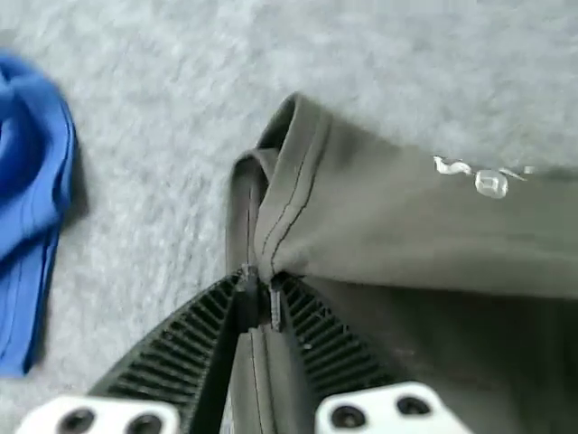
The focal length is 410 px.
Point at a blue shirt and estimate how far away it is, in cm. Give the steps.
Position in the image: (27, 207)
Edge pixels: (38, 70), (38, 349)
Apparent size = 349 - 70 = 279 px
Real size: about 14.3 cm
Depth = focal length * real size / apparent size = 410 * 14.3 / 279 = 21.0 cm
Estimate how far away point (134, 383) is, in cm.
8.2
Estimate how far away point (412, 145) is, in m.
0.200
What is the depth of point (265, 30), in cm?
21.8
